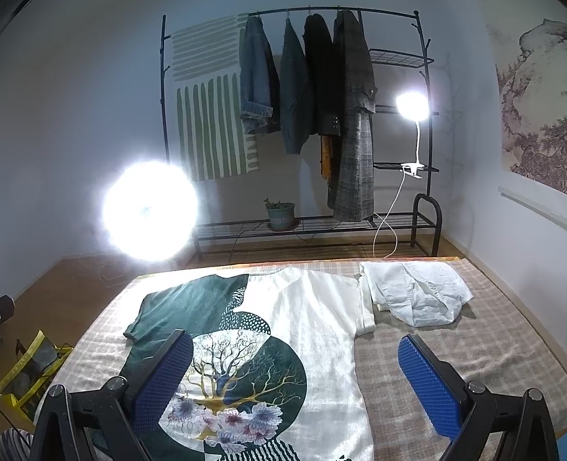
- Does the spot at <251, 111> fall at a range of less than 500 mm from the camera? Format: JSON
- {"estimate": false}
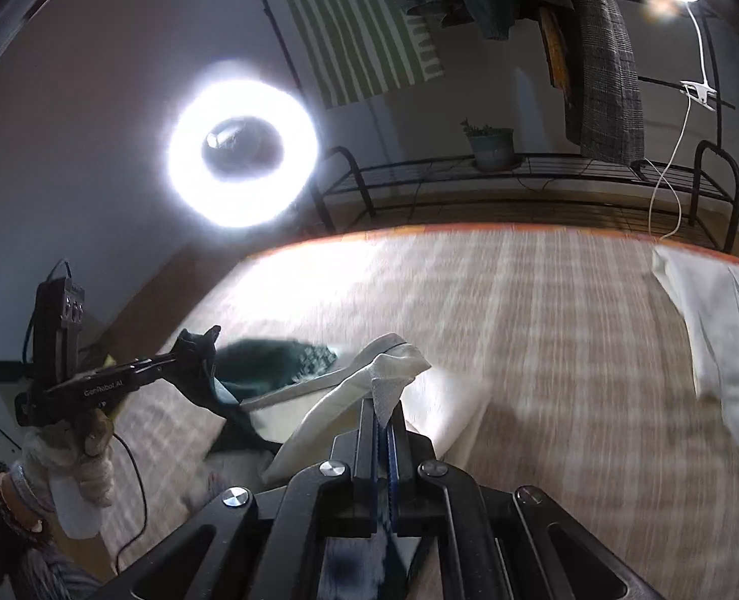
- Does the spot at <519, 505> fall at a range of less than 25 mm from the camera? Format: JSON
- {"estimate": false}
